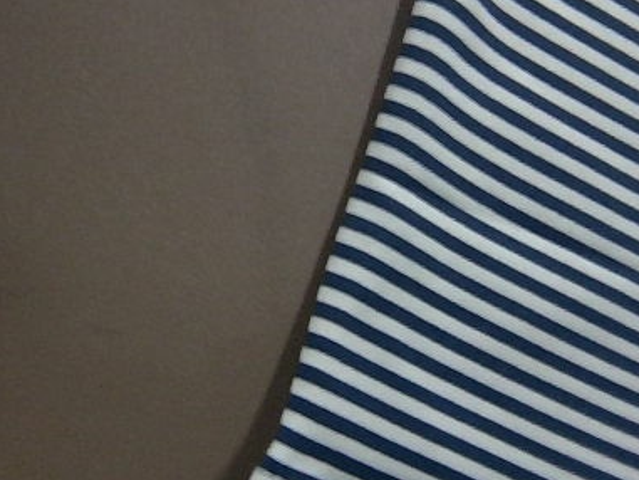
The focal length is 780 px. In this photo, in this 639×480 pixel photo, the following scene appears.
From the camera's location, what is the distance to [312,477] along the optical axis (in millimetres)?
157

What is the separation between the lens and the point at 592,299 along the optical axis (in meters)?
0.18

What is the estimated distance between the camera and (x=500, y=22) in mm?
172

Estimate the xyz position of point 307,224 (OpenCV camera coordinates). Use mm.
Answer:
(-2, -3, 162)

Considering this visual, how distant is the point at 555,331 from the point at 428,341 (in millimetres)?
30

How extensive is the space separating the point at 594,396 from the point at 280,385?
70 mm

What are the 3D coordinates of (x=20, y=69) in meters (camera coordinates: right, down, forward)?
(-0.059, -0.033, 0.148)

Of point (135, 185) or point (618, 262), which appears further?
point (618, 262)

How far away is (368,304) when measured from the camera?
0.528ft

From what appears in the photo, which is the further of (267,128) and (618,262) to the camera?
(618,262)

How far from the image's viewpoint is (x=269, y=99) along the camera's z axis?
6.29 inches

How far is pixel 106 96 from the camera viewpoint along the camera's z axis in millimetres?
152

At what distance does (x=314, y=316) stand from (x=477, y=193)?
4.5 centimetres

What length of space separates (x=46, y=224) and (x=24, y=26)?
3.9 cm

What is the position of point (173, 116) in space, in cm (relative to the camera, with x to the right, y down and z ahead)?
(-2.9, -2.5, 15.5)

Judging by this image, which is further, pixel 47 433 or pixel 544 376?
pixel 544 376

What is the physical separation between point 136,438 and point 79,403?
0.01m

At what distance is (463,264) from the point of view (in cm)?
16.9

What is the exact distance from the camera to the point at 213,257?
6.17 inches

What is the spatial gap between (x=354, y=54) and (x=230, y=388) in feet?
0.24

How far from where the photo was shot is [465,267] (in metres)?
0.17
